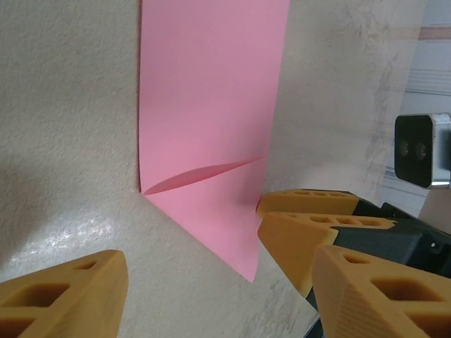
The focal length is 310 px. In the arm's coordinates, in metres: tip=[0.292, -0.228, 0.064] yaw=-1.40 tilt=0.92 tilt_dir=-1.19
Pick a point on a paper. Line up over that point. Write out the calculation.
Paper: at (214, 17)
Going straight down, the gripper lands at: (121, 212)
Error right in the picture: about 0.055 m
Error up in the picture: about 0.077 m
Picture right, in the arm's axes = (cos(yaw), sin(yaw)) = (cos(-1.40), sin(-1.40)) = (0.170, -0.985)
Picture up, in the arm's axes = (-sin(yaw), cos(yaw)) = (0.985, 0.170)
Move = error right * picture right + error up * picture up = 0.055 * (0.170, -0.985) + 0.077 * (0.985, 0.170) = (0.085, -0.041) m
New position = tip + move = (0.292, -0.228) + (0.085, -0.041) = (0.377, -0.269) m
Distance to move = sqrt(0.085^2 + (-0.041)^2) = 0.094 m
Lined up before moving (within 0.02 m)? 0.094 >= 0.02, so no
